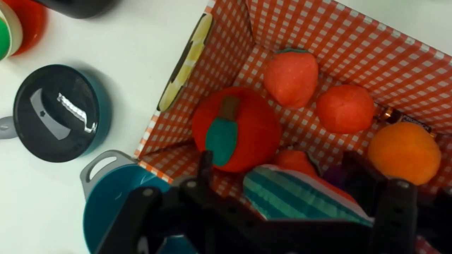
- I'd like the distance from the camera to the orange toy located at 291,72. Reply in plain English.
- I'd say 0.234m.
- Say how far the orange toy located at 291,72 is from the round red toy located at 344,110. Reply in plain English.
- I'd say 0.057m.
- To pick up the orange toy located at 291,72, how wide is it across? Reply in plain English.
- Roughly 0.048m.
